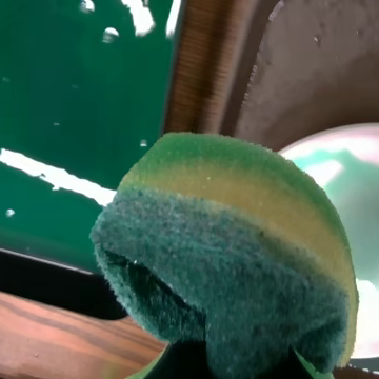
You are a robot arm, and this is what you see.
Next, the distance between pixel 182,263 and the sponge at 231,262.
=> 0.4 in
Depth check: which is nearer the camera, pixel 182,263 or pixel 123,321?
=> pixel 182,263
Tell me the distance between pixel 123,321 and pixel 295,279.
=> 11.5 in
